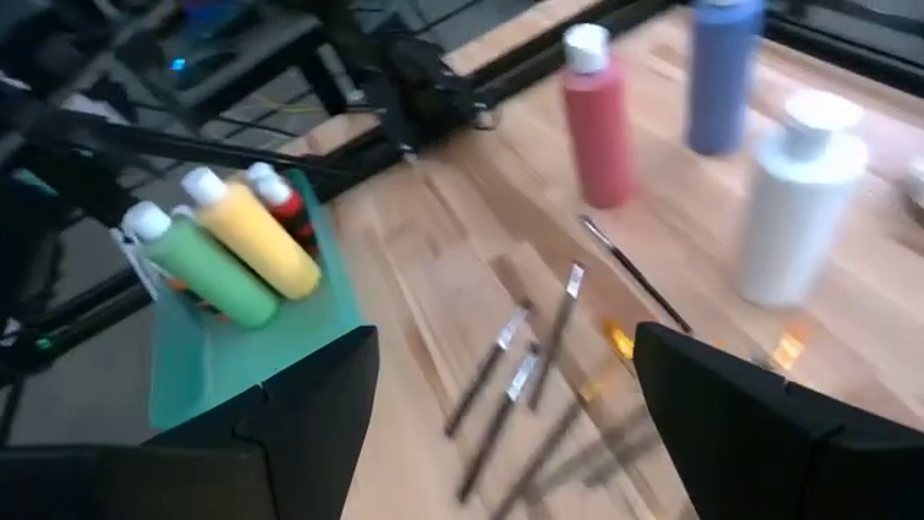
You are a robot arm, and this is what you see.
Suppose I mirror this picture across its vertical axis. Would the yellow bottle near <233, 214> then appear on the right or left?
right
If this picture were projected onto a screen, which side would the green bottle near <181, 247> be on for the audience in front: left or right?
left
